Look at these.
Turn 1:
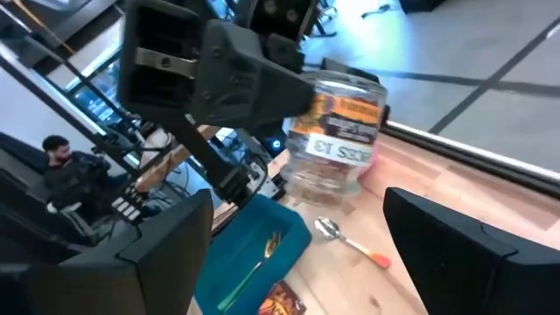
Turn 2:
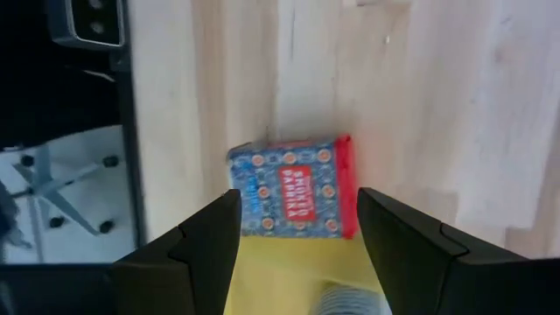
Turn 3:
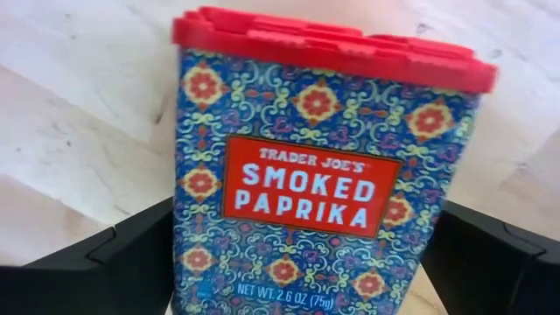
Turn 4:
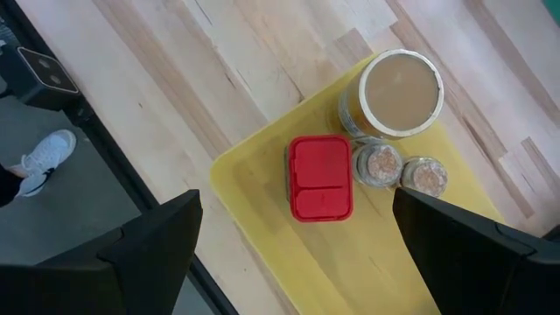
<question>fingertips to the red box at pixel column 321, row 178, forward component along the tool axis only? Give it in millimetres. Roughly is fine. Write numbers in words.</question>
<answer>one hundred millimetres</answer>
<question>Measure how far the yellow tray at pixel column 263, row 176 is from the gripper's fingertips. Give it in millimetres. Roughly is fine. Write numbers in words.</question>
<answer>one hundred eighty-nine millimetres</answer>
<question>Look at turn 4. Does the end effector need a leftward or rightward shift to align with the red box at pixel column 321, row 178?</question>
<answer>right</answer>
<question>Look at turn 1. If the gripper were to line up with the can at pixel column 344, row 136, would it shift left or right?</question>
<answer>right</answer>
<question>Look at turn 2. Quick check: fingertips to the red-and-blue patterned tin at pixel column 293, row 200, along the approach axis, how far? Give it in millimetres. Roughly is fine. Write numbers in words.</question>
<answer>sixty-six millimetres</answer>
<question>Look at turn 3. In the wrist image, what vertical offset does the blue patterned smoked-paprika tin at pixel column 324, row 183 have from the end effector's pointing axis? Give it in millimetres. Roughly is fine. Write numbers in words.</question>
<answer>up twenty-eight millimetres</answer>
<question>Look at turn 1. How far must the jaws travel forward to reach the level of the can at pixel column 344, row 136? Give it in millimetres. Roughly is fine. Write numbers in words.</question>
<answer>twenty-five millimetres</answer>
